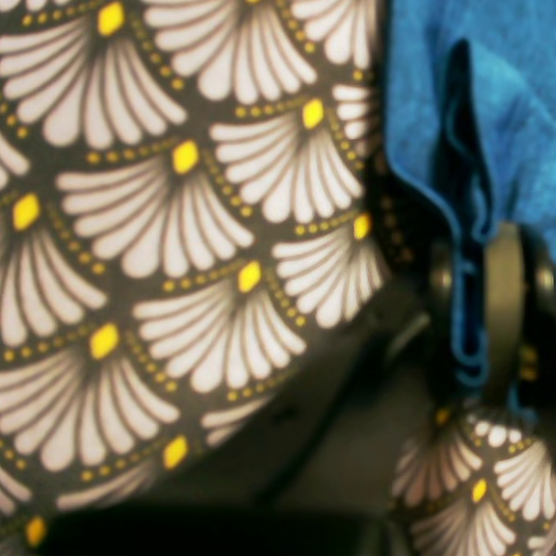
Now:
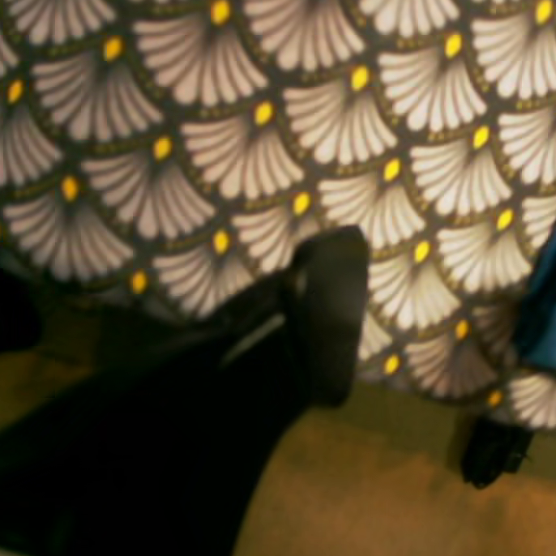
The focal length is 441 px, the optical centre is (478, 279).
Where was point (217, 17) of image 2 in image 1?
out of view
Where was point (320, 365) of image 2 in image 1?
on the gripper
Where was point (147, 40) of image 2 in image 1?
out of view
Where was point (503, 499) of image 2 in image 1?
out of view
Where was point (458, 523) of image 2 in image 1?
out of view
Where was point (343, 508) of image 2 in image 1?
out of view
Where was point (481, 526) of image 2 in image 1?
out of view
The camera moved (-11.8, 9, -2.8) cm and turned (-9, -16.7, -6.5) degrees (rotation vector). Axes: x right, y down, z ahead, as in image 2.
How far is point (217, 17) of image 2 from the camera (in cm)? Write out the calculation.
Match in image 1: out of view, so can't triangulate
Depth by eye ≈ 11.6 cm
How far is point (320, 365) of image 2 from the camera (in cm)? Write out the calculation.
Match in image 1: it moves with the camera, so can't triangulate
Depth by eye ≈ 8.8 cm
